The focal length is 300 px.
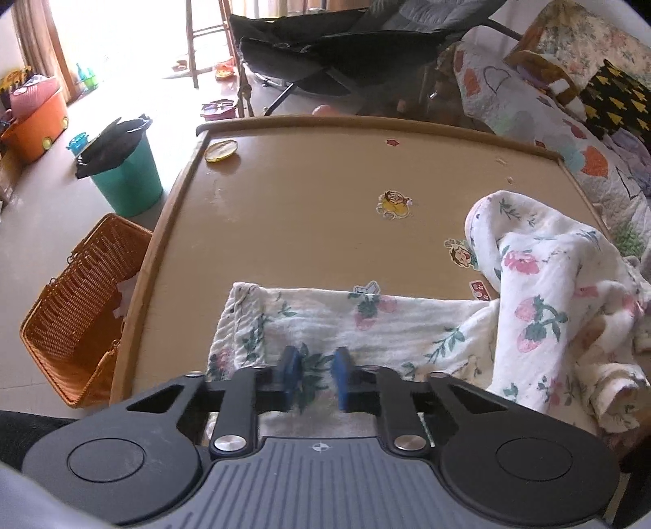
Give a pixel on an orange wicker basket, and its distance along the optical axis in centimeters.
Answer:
(81,309), 60.1 centimeters

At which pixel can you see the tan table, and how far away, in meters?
(309, 195), 0.242 meters

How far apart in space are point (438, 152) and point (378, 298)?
0.20 meters

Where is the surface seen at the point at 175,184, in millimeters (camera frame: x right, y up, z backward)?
(-134, 89, -248)

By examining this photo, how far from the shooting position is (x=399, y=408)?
0.07 m

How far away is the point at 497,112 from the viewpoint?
2.572ft

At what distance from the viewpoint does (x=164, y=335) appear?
0.576 feet

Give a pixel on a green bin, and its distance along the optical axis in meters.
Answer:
[126, 175], 0.722 meters

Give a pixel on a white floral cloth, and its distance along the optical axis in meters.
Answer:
(366, 322), 0.183 meters

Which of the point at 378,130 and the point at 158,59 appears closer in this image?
the point at 378,130

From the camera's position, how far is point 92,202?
0.94 m

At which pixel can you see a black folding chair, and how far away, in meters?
[346,41], 0.542 meters

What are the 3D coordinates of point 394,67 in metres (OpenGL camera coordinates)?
(0.186, 0.556, -0.634)

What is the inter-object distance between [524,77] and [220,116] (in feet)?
3.87

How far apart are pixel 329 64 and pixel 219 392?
0.73 m

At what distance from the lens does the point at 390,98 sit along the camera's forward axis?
1.19 m

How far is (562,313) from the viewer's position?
12.6 cm

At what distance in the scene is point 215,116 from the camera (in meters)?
1.06

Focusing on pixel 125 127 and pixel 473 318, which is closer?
pixel 473 318

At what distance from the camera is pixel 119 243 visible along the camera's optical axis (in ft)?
2.13

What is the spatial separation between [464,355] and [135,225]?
664 mm

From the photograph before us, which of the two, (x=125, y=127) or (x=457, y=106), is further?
(x=457, y=106)
